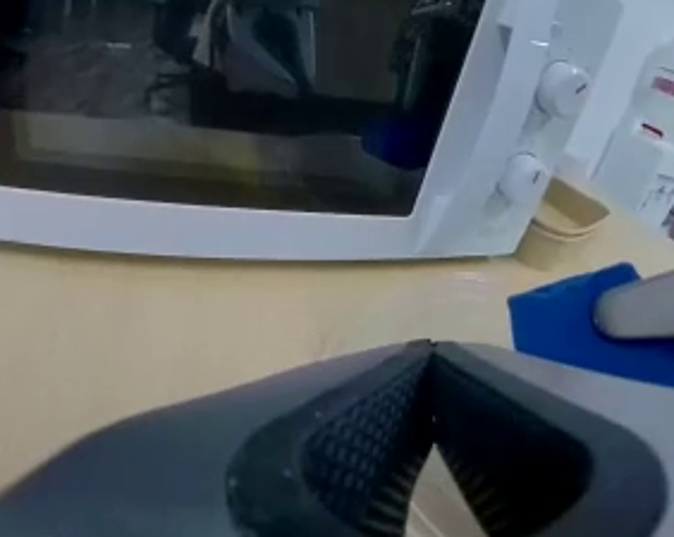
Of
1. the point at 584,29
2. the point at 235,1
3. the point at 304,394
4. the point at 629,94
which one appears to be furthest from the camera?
the point at 629,94

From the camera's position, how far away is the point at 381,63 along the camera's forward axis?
0.18 m

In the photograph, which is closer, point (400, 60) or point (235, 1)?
point (235, 1)

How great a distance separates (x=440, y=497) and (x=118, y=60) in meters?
0.26

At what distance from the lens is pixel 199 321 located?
0.22m

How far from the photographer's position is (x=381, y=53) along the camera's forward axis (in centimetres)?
17.5

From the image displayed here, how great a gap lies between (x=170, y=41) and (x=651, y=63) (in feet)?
5.91

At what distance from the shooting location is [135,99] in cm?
17.1

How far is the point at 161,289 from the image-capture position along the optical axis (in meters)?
0.23

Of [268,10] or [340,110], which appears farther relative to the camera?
[340,110]

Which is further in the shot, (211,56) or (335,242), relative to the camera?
(335,242)

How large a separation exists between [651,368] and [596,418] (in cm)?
11.3

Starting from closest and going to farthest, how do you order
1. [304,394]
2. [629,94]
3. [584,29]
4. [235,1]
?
1. [304,394]
2. [235,1]
3. [584,29]
4. [629,94]

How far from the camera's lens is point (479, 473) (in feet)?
0.31

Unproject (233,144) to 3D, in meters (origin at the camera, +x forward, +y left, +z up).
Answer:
(0.198, 0.061, 0.067)

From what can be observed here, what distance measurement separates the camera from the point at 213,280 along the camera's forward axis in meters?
0.25

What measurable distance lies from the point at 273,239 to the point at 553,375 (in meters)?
0.19

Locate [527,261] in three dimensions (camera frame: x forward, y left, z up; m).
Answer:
(0.333, -0.187, 0.000)

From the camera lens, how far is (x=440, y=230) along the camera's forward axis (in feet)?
0.84

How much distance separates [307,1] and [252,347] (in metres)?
0.19

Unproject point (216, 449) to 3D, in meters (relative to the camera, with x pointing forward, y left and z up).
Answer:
(0.071, 0.023, -0.035)

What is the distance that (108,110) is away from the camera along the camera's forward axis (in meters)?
0.17

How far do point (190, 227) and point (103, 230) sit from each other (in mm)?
53
